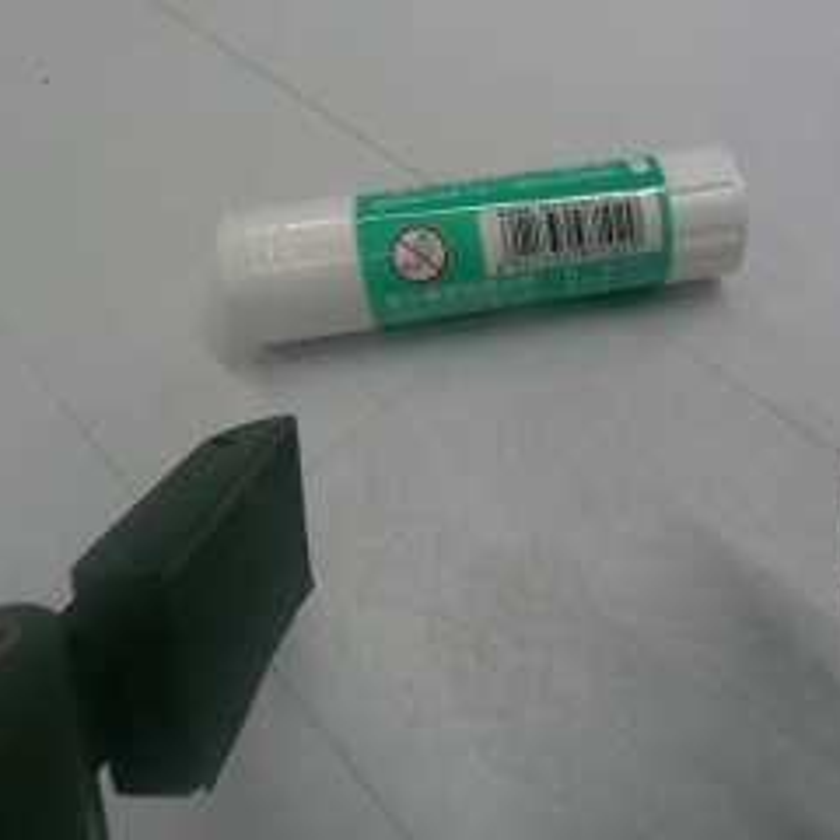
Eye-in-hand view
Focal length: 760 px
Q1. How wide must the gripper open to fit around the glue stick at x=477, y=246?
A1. 2.3 centimeters

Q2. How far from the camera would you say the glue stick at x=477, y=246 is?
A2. 13.7 centimeters

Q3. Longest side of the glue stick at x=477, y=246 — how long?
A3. 9.6 centimeters

